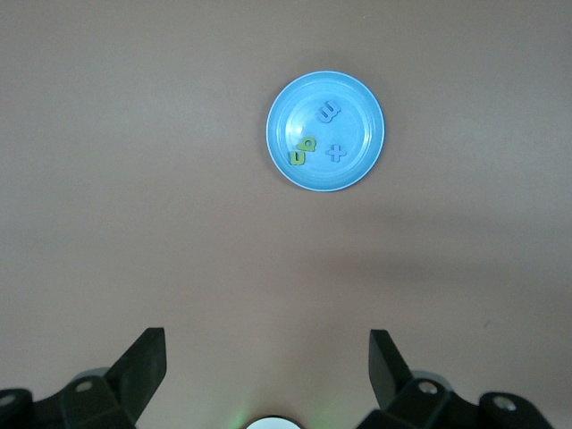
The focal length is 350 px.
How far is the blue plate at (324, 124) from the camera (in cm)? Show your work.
Physical span ≈ 19.9 cm
Edge pixels: (325, 71), (325, 190)
Span in the image = 190 − 71 = 119 px
Distance from the camera = focal length × physical span ÷ span in the image = 350 × 19.9 ÷ 119 = 58.5 cm
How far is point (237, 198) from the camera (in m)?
0.63
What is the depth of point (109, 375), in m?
0.12
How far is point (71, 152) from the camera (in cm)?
62.8
